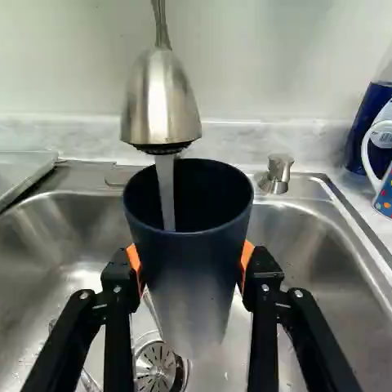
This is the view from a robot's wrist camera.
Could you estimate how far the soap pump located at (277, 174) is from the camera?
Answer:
33.8 centimeters
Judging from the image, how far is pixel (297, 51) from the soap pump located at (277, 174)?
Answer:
20.8 centimeters
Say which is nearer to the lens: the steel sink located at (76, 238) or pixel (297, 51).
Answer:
pixel (297, 51)
